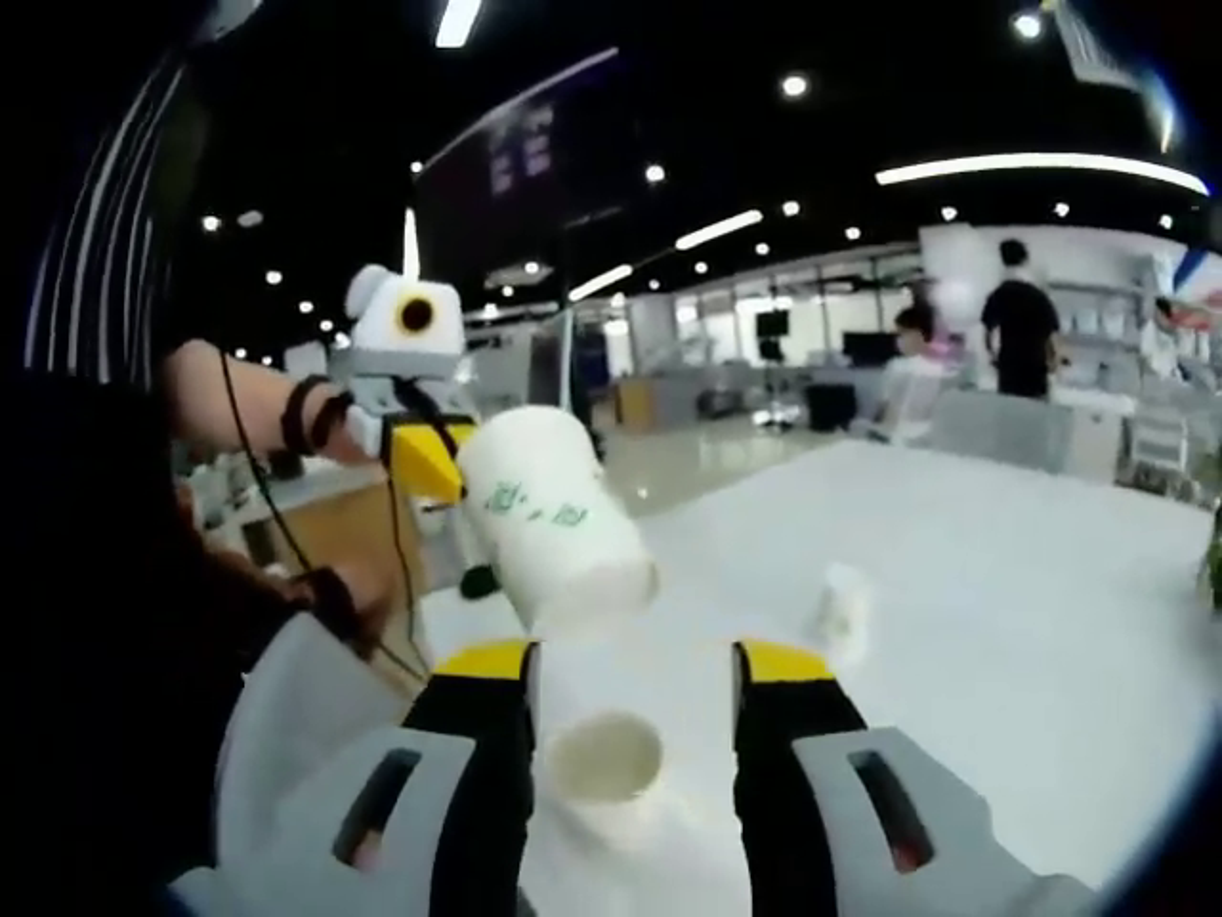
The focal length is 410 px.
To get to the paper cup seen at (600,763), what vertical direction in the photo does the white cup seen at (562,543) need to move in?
down
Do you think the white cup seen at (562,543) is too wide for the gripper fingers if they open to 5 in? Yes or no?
No.
